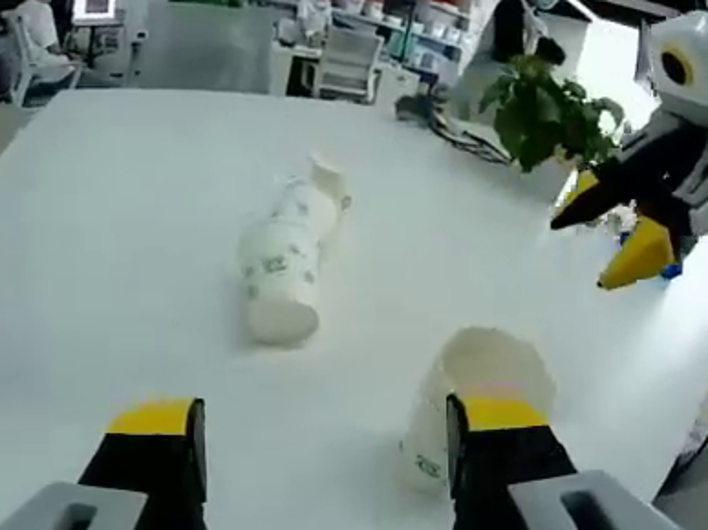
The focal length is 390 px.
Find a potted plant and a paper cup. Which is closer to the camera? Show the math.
Potted plant: pixel (547, 125), depth: about 69.7 cm
Paper cup: pixel (280, 253), depth: about 30.1 cm
Compare the depths: 30.1 < 69.7
Closer to the camera: paper cup
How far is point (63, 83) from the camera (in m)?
1.55
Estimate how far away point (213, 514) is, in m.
0.16
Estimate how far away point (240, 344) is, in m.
0.29
